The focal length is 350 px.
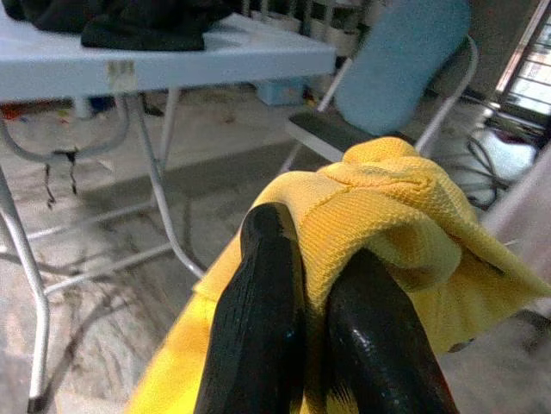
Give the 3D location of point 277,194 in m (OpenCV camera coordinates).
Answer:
(0.000, -0.004, 0.101)

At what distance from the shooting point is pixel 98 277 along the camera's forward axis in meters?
0.984

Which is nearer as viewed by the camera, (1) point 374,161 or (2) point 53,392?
(1) point 374,161

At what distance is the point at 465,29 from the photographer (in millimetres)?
944

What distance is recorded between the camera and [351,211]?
69 millimetres

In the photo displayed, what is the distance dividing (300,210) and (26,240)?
87.8cm

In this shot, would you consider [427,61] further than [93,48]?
Yes

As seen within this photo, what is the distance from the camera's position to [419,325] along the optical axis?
5.9 cm

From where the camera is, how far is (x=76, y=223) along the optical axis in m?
1.039

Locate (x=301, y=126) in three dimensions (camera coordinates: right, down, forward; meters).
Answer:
(0.080, -0.266, 1.116)

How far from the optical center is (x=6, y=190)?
726 mm

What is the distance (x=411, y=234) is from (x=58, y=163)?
915 mm

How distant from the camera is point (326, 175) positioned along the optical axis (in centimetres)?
8.9

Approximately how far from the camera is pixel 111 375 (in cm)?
80.7

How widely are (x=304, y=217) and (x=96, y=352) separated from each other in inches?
37.32

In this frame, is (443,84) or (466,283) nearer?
(466,283)
